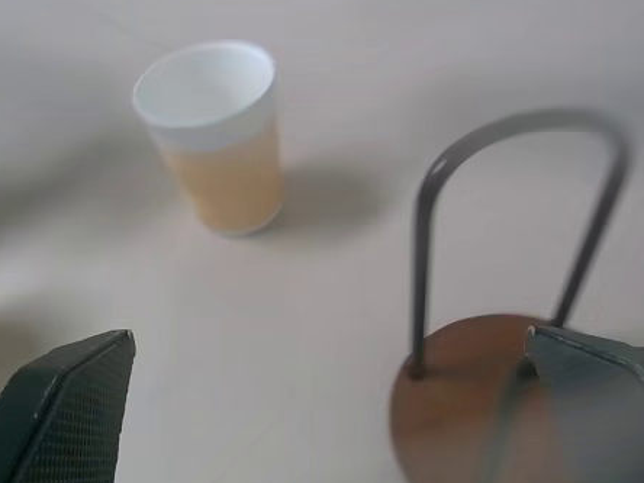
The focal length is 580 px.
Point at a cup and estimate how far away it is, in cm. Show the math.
Location: (205, 99)
Edge pixels: (201, 43), (213, 230)
Apparent size = sqrt((213 - 201)^2 + (230 - 43)^2) = 187 px
True size: about 10.1 cm
Depth = focal length * true size / apparent size = 580 * 10.1 / 187 = 31.3 cm
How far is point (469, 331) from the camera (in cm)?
26.2
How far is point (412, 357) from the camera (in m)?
0.257
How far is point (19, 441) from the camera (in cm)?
6.4
